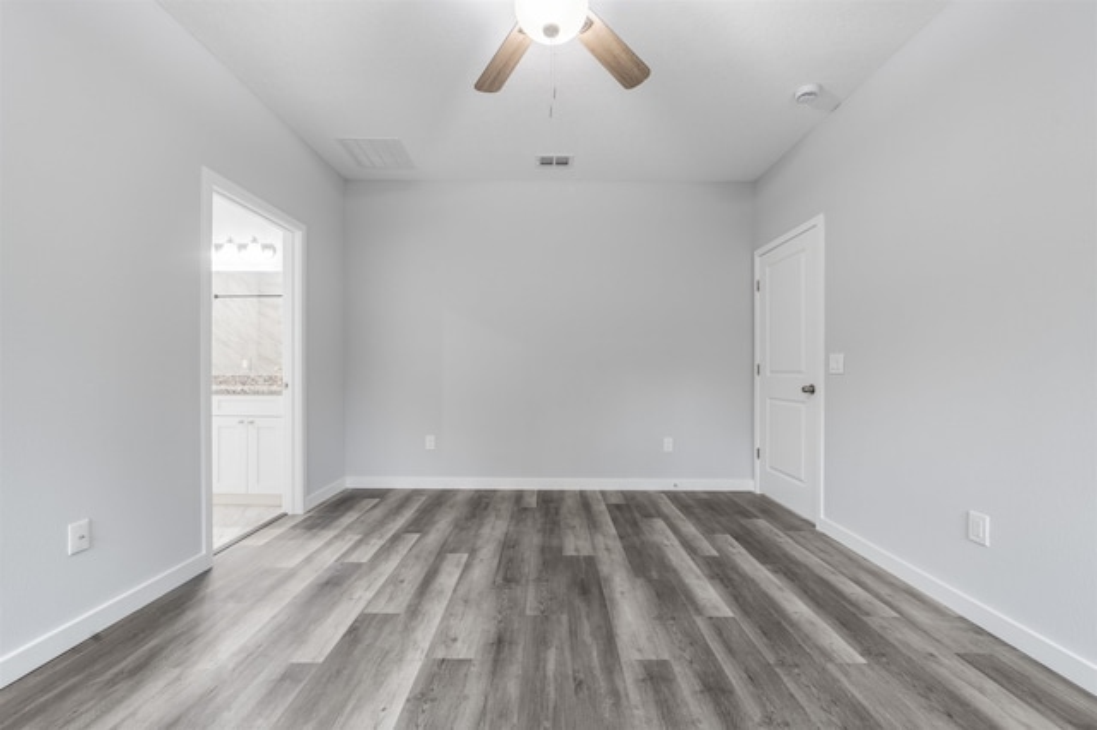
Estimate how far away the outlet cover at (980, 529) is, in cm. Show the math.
Edges: (978, 511), (978, 544)
Physical size ≈ 13.6 cm
Apparent size = 544 − 511 = 33 px
Focal length ≈ 470 px
Depth = focal length × physical size / apparent size = 470 × 13.6 / 33 = 193.7 cm
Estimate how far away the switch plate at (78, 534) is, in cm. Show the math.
Edges: (78, 520), (78, 554)
Physical size ≈ 12.4 cm
Apparent size = 554 − 520 = 34 px
Depth = focal length × physical size / apparent size = 470 × 12.4 / 34 = 171.4 cm
